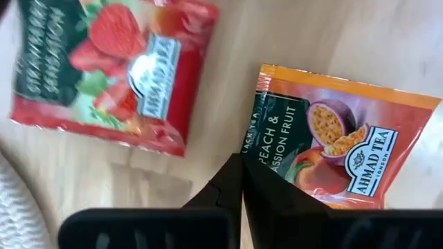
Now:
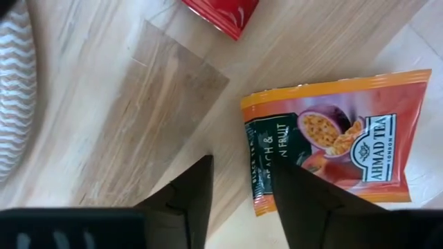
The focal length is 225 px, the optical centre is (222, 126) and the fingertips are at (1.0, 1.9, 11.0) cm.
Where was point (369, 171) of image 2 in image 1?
[356, 182]
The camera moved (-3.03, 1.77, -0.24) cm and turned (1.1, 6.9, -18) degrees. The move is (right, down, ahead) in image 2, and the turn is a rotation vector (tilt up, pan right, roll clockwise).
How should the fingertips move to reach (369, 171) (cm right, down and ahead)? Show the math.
Same point in image 1: (356, 182)
Lens distortion: small
Corrected for the turn = (356, 182) rotated by (-1.1, -6.9, 18) degrees = (300, 216)
Parallax in x = 300 - 369 = -69 px
Pixels from centre = 300 - 222 = 78 px
Depth = (focal length * move right - pixels from centre * move ahead) / parallax = (225 * (-3.03) - 78 * (-0.24)) / (-69) = (-681.75 - (-18.72)) / (-69) = -663.03 / (-69) = 9.6 cm
Right of the camera = (x - centre x) * depth / focal length = (369 - 222) * 9.6 / 225 = 6.3 cm
Down from the camera = (y - centre y) * depth / focal length = (171 - 126) * 9.6 / 225 = 1.9 cm
From the fingertips = (right, down, depth) - fingertips = (6.3, 1.9, 9.6) - (1.0, 1.9, 11.0) = (5.3, 0.0, -1.4) cm
Between the fingers? no
